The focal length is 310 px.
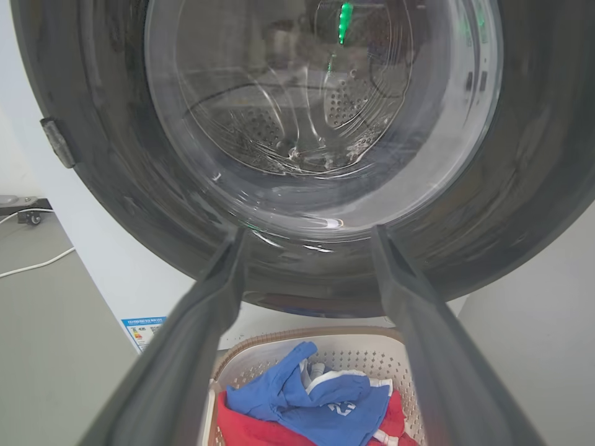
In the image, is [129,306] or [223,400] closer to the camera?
[223,400]

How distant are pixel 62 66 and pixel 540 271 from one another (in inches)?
38.25

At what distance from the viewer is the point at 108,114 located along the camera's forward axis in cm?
29.7

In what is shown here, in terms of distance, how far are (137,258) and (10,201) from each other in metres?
0.86

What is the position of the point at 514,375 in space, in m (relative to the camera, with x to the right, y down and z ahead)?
(0.396, 0.282, 0.525)

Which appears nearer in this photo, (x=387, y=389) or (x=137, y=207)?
(x=137, y=207)

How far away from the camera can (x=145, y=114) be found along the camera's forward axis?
0.32 meters

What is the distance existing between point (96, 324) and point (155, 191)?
50.0cm

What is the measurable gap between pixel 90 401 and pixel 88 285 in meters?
0.31

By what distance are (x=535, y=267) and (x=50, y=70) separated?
38.49 inches

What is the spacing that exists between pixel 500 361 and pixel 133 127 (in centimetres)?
69.6

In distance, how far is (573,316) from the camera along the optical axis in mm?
614

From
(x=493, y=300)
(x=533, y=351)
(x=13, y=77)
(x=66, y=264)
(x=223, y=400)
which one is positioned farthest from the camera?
(x=66, y=264)

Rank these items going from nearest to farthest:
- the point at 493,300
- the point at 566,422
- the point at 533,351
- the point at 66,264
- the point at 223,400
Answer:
the point at 223,400 < the point at 566,422 < the point at 533,351 < the point at 493,300 < the point at 66,264

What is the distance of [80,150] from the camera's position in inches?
11.81

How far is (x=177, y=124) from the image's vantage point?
1.126 feet

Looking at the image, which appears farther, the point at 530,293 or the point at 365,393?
the point at 530,293

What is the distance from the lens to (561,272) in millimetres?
714

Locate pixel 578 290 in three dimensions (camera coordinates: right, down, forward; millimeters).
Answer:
(673, 163, 665)

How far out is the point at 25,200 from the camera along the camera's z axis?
0.98 m

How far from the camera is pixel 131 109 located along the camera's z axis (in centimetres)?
30.8

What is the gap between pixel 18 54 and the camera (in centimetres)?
27.0

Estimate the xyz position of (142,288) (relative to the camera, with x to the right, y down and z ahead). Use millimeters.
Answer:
(-222, 95, 460)
